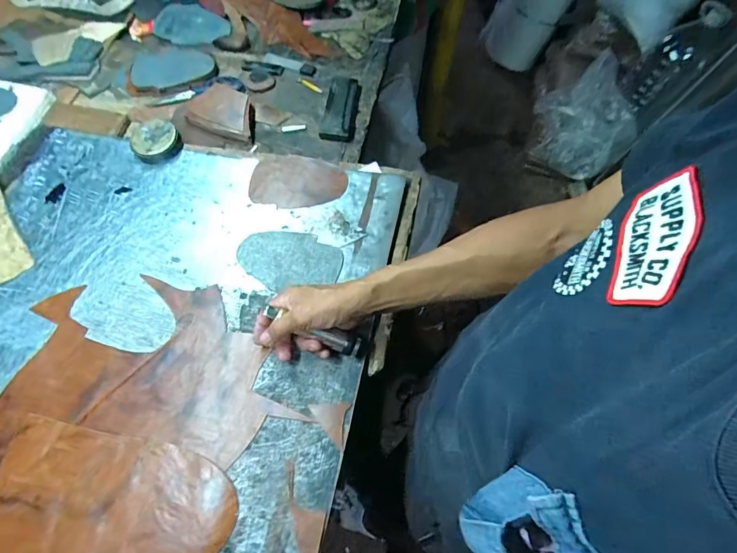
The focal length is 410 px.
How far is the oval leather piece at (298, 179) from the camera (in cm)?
64.3
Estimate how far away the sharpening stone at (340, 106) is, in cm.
75.5
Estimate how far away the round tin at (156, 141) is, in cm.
68.4
